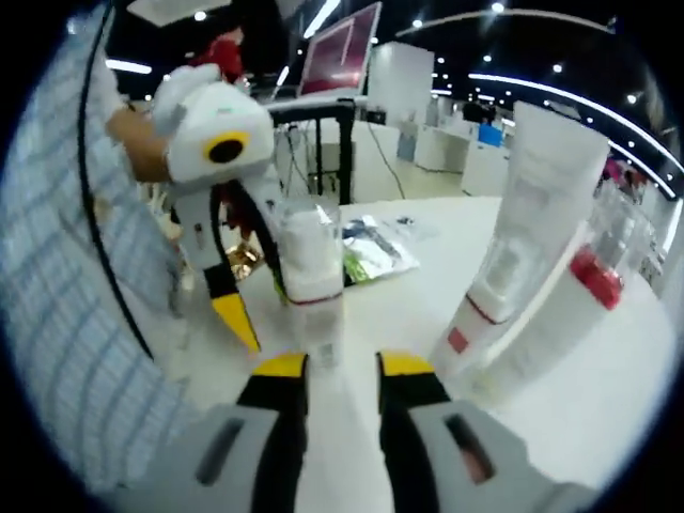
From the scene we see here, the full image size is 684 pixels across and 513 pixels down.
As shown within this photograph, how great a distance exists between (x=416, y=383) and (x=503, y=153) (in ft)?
8.341

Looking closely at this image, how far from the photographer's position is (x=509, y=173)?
0.096 metres

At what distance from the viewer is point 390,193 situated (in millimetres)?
2032

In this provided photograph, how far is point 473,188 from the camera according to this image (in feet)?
7.286

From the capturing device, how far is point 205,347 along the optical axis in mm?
163

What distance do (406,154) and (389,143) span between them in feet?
5.804

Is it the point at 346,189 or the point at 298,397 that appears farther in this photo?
the point at 346,189

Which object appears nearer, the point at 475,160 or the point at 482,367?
the point at 482,367

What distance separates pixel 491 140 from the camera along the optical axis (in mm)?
1912

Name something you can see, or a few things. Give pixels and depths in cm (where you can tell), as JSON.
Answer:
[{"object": "monitor", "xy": [342, 48]}, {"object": "tube", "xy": [529, 215], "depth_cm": 8.6}]

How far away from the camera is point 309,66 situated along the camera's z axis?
485 millimetres

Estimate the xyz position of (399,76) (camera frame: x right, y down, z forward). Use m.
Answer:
(0.959, -3.063, 2.845)

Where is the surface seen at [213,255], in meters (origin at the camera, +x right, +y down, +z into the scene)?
(-0.089, 0.000, 0.137)

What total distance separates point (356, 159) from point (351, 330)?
177.2 centimetres

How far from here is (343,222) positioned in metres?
0.334

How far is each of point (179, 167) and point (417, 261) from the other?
0.256m

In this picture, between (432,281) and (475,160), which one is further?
(475,160)

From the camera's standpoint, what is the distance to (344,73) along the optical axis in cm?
36.4
